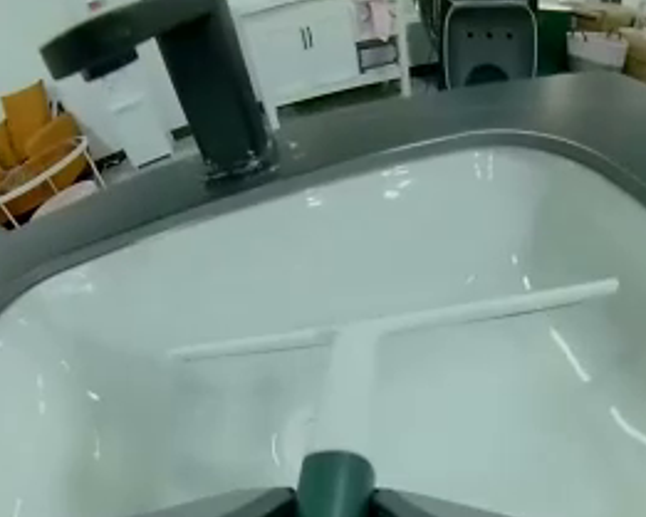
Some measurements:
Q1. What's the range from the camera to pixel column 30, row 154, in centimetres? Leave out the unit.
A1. 188.0

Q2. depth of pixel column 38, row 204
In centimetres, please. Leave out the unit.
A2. 204.7

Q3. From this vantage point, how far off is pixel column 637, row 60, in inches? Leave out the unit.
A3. 69.1

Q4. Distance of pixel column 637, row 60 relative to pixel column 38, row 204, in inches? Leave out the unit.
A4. 150.5

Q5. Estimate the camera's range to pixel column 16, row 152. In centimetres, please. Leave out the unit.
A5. 225.3

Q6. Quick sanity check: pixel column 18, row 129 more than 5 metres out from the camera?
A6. no

